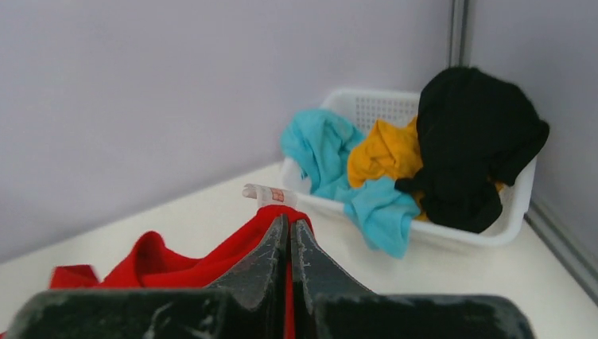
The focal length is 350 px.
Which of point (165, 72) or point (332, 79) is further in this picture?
point (332, 79)

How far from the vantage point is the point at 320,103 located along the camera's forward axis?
26.89 inches

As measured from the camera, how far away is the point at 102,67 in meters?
0.545

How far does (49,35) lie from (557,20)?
2.250 ft

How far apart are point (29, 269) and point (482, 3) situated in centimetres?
102.1

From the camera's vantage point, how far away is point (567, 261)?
467 mm

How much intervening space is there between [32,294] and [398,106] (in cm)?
81.2

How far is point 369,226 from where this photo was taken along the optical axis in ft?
1.491

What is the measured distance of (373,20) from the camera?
1.938 feet

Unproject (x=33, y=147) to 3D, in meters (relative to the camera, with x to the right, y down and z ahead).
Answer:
(-0.476, -0.039, 0.612)

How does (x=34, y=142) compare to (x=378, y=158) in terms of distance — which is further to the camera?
(x=34, y=142)

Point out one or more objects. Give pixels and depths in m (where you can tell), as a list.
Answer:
- black t-shirt (471,142): 0.437 m
- white basket (510,214): 0.423 m
- teal t-shirt (335,170): 0.606 m
- white label (268,194)
- orange-yellow t-shirt (387,150): 0.531 m

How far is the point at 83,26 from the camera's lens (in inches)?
19.72

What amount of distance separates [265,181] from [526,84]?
18.91 inches

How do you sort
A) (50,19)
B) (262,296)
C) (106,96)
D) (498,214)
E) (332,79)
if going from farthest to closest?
(332,79), (106,96), (50,19), (498,214), (262,296)

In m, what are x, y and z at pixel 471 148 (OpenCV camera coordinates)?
(0.220, -0.027, 0.435)

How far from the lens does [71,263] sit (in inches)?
28.01

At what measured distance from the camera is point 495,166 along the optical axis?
1.468 feet
